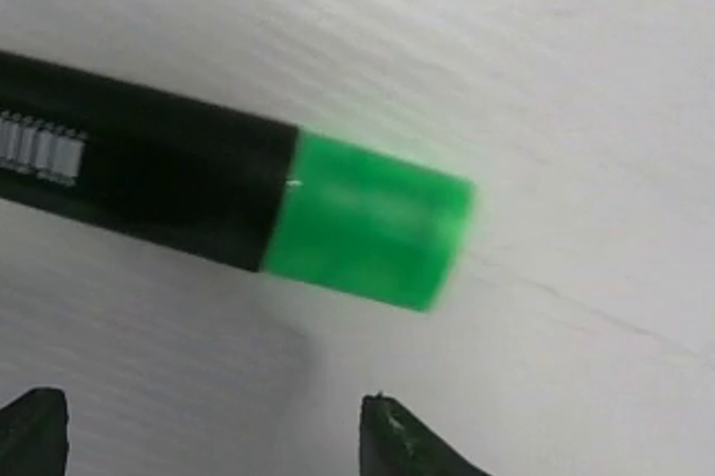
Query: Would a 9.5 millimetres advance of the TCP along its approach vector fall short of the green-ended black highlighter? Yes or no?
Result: Yes
